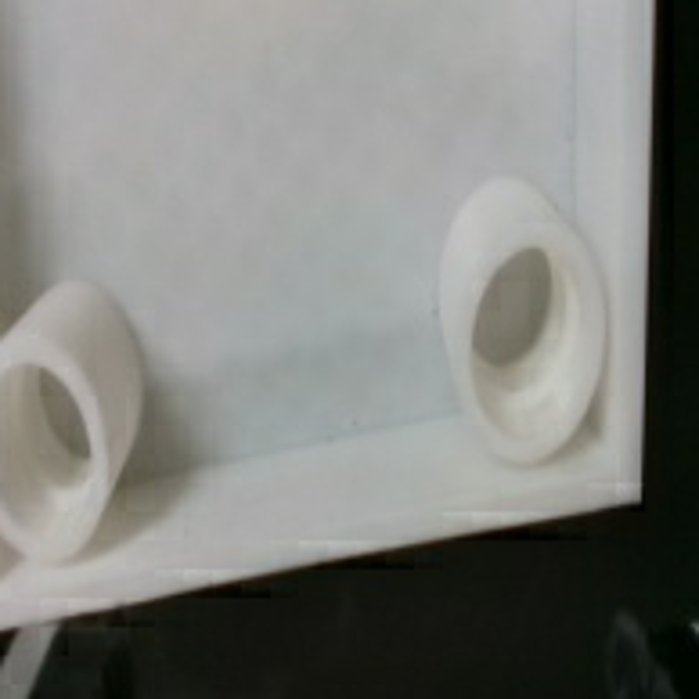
Looking at this photo, is pixel 329,635 or pixel 513,408 farther from where the picture was taken? Format: JSON
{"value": "pixel 329,635"}
Check: pixel 268,199 nearer than 30 cm to camera? Format: JSON
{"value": true}
What is the true 3D distance from pixel 329,635 to pixel 268,199 in cm? No need to be exact. Format: JSON
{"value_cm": 8}
Tell me the distance between the camera and pixel 455,401. Measure in cm. No need to be exact. Format: JSON
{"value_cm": 16}
Distance of pixel 372,524 from the lens in cm? No need to be exact. Format: JSON
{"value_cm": 14}
Check whether the distance from the camera to pixel 412,236 is below 38 cm. Format: JSON
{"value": true}
If I drew a straight line from pixel 412,236 to pixel 675,81, how long would it be in cm? No need to be exact. Format: JSON
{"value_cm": 7}
